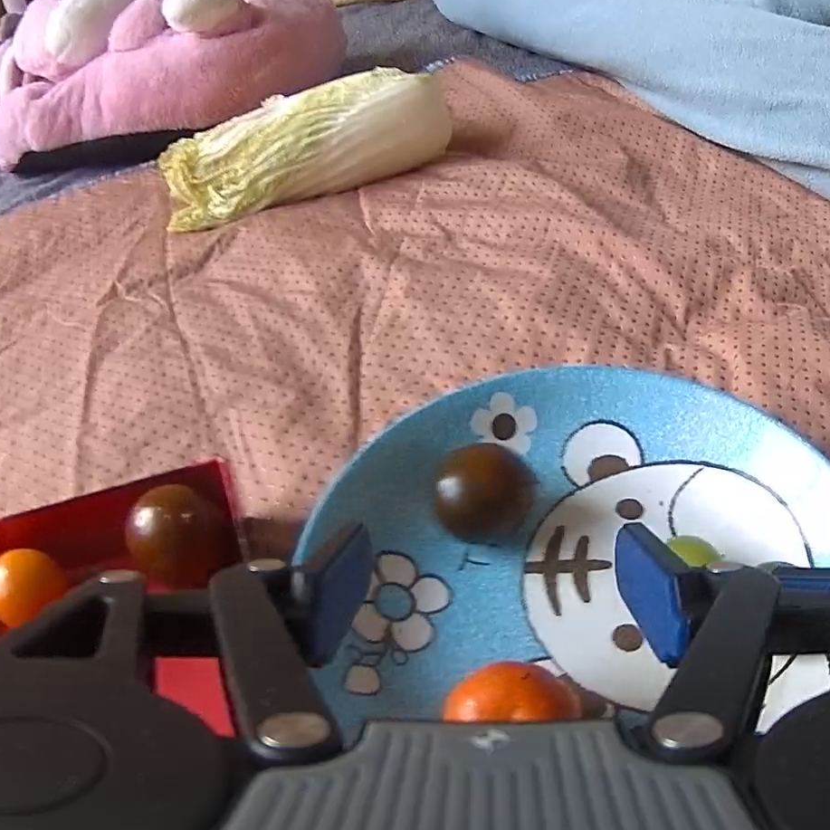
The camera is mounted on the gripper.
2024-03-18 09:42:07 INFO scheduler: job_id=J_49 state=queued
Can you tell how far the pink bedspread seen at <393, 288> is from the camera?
14 inches
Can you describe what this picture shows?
A gripper is held over a patterned plate and a red container with small round fruits or tomatoes, on a dotted cloth with a cabbage and a pink plush item further back.
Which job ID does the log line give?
J_49
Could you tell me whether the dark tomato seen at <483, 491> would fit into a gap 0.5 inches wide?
no
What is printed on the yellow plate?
The plate is blue rather than yellow, and it has a cartoon animal face and flowers on it.
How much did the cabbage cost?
I can't tell the cabbage's price from a photo.
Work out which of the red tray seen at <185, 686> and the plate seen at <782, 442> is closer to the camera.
the red tray
